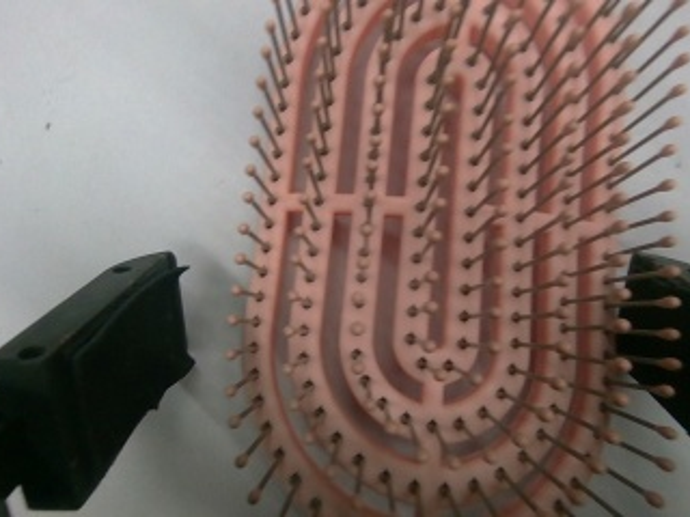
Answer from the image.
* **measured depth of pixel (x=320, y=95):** 0.093m
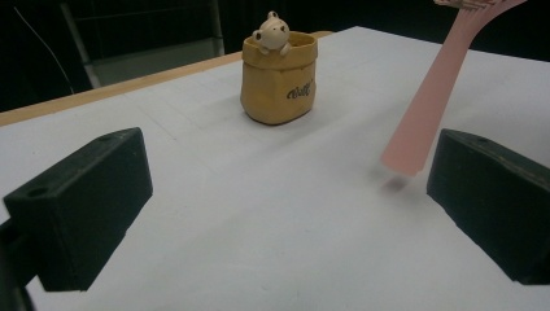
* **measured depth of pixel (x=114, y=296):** 0.150m
